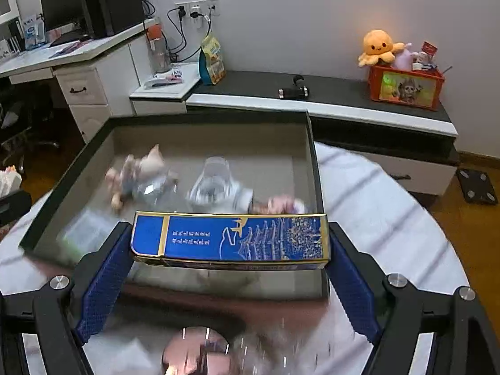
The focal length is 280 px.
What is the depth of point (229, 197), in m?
0.243
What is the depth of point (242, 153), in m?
0.360
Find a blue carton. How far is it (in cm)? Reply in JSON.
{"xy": [177, 239], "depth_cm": 10.2}
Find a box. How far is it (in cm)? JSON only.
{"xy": [418, 89], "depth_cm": 91.1}
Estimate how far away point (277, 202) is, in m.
0.259
